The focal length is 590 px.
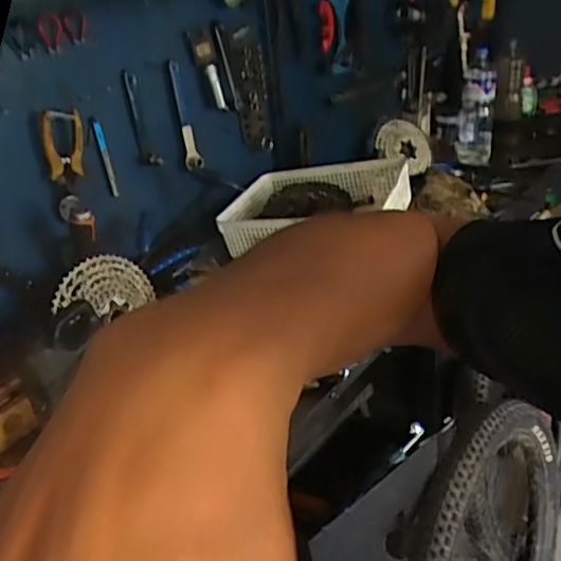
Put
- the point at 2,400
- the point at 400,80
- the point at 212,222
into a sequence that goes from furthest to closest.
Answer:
the point at 400,80 → the point at 212,222 → the point at 2,400

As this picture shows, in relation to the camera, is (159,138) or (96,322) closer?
(96,322)

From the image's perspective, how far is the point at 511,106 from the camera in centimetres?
180.0

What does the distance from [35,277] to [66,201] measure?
127 mm

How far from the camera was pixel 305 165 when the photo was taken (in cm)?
124.9

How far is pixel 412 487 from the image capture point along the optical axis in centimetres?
94.3

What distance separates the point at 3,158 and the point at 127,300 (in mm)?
272

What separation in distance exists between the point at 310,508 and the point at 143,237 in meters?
0.517

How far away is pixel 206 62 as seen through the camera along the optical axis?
1.057 meters

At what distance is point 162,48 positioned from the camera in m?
0.997

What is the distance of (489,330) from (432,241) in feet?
0.178

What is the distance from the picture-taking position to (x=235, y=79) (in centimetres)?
109.6

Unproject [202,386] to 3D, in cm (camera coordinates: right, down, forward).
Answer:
(-1.9, 2.6, 14.2)

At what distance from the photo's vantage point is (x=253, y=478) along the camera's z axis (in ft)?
0.455

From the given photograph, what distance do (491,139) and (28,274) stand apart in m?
1.430

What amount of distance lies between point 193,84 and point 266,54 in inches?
7.20

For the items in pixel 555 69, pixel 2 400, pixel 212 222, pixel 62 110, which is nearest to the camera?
pixel 2 400

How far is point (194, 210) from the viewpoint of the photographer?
1.102 metres

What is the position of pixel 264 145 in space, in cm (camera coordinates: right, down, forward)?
(-3.3, -27.2, 119.3)

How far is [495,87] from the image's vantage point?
5.501 ft

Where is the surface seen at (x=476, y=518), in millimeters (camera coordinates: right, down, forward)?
(415, 503, 1251)

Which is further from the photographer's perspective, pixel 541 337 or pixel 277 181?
pixel 277 181

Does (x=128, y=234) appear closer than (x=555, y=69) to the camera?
Yes
